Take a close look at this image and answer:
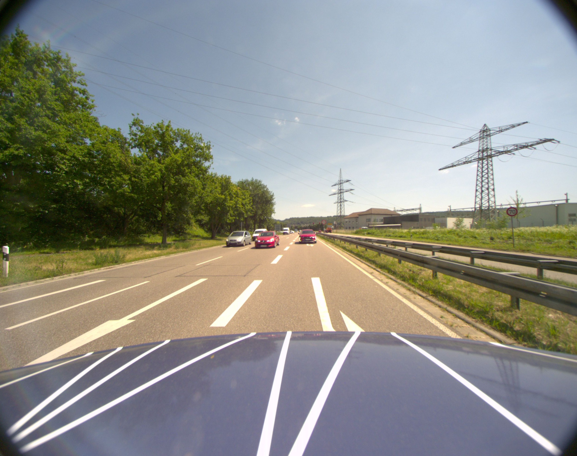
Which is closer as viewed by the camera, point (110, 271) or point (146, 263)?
point (110, 271)

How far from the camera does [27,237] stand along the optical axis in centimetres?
1382

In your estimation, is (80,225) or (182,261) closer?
(182,261)

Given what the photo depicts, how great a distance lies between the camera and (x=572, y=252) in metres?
12.5

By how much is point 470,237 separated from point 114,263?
33.8 meters

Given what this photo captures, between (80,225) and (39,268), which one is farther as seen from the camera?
(80,225)

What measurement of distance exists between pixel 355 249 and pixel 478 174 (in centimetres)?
4926

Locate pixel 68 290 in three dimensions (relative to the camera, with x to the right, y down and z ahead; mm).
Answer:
(-6886, 1877, 6323)

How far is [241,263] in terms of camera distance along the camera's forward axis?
10.3 m

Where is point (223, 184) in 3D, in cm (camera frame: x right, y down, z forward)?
(-852, -586, 2621)

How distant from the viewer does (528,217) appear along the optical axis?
26.0m

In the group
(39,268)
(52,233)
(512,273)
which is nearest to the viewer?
(512,273)

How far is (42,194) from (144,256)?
10.0m

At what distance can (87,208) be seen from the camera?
23.7 m

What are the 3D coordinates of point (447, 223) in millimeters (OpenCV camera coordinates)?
(61044, -2633, 78381)

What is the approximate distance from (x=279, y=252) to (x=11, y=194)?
1783 centimetres

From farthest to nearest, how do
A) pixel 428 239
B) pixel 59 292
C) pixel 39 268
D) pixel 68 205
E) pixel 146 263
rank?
pixel 428 239 → pixel 68 205 → pixel 146 263 → pixel 39 268 → pixel 59 292

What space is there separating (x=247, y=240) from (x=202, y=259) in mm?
8931

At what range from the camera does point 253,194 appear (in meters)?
44.5

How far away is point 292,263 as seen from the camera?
31.9ft

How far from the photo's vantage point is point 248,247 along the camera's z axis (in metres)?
19.3

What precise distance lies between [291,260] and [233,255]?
4915 mm

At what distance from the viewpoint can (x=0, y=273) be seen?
7.45 metres
